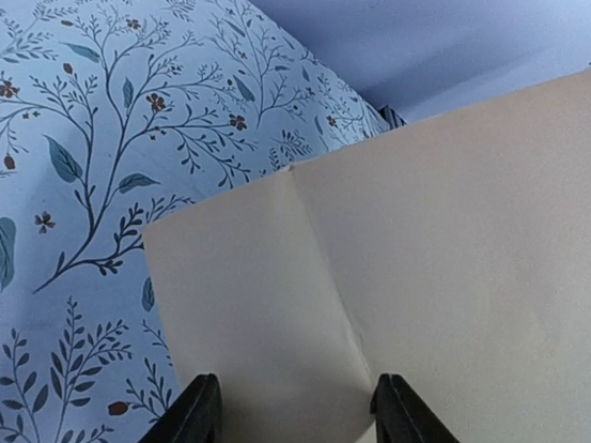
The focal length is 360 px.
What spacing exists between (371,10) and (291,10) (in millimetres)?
124

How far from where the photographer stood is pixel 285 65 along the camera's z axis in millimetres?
411

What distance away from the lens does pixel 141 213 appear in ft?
0.63

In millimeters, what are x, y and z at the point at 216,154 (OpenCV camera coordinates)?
(-57, -48, 256)

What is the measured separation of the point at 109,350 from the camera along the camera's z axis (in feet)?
0.47

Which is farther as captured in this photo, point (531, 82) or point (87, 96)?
point (531, 82)

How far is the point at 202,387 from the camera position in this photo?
0.08m

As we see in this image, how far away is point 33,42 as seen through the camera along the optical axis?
176 mm

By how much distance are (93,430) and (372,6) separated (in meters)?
0.59

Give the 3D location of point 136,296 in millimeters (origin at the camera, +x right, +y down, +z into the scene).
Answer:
(-79, 38, 167)

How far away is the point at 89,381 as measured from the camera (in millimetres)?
131

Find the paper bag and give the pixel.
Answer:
(472, 277)

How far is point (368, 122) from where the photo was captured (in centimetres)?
51.0

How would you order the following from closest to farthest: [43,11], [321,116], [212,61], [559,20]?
[43,11], [212,61], [321,116], [559,20]

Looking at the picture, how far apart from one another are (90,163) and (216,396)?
0.494 feet

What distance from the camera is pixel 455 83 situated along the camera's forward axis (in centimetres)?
58.3

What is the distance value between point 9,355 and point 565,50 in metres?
0.81

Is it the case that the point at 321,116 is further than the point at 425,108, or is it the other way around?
the point at 425,108
